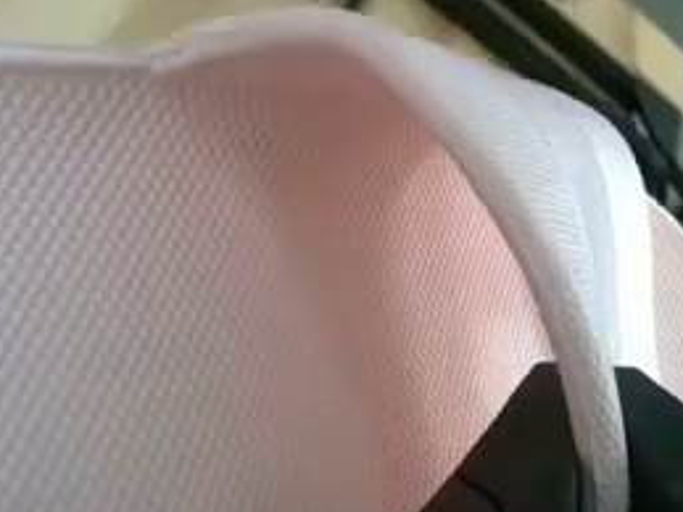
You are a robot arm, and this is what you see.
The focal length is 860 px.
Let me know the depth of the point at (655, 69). 73.3 cm
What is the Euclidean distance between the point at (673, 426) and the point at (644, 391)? 1.0 cm
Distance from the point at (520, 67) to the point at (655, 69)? 18.1 cm
